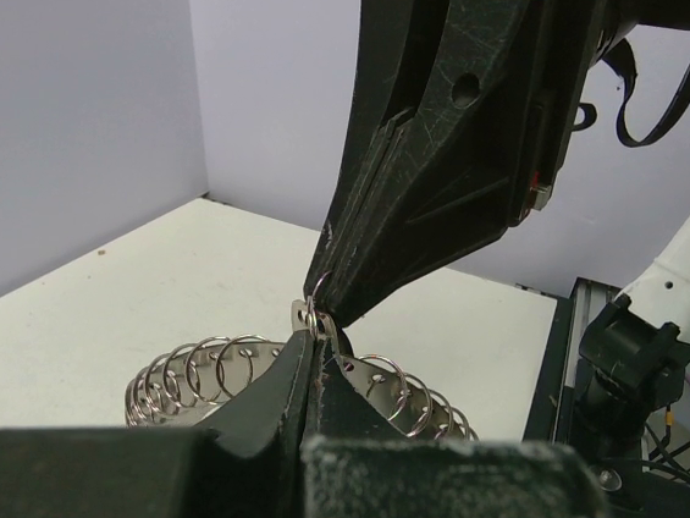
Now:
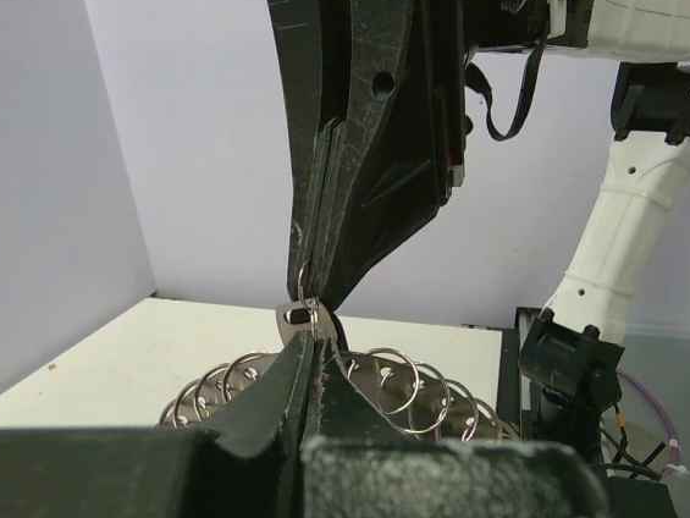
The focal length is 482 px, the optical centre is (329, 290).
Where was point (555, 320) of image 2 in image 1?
[630, 309]
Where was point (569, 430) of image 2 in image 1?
[613, 418]
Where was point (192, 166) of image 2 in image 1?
[264, 67]
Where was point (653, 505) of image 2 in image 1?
[685, 510]
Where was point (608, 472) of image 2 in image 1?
[644, 468]
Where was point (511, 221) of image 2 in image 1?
[597, 186]
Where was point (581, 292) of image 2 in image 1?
[669, 285]
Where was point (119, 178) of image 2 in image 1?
[186, 68]
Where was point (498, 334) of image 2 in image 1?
[553, 301]
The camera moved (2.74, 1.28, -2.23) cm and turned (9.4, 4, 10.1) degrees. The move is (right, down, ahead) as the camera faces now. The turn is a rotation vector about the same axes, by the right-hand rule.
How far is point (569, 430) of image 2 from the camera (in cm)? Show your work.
Match in image 1: (613, 418)
Lens distortion: small
With the camera's turn undone = (613, 418) rotated by (-9.4, -4, -10.1) degrees = (607, 449)
Shift in x = 607 - 569 = 38 px
Pixels from centre = 607 - 329 = 278 px
Depth = (focal length * move right - pixels from centre * move ahead) / shift = (482 * 2.74 - 278 * (-2.23)) / 38 = (1320.68 - (-619.94)) / 38 = 1940.62 / 38 = 51.1 cm
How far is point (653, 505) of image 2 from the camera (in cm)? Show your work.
Match in image 1: (685, 510)
Lens distortion: small
With the camera's turn undone = (685, 510) rotated by (-9.4, -4, -10.1) degrees = (701, 531)
Shift in x = 701 - 653 = 48 px
Pixels from centre = 701 - 329 = 372 px
Depth = (focal length * move right - pixels from centre * move ahead) / shift = (482 * 2.74 - 372 * (-2.23)) / 48 = (1320.68 - (-829.56)) / 48 = 2150.24 / 48 = 44.8 cm
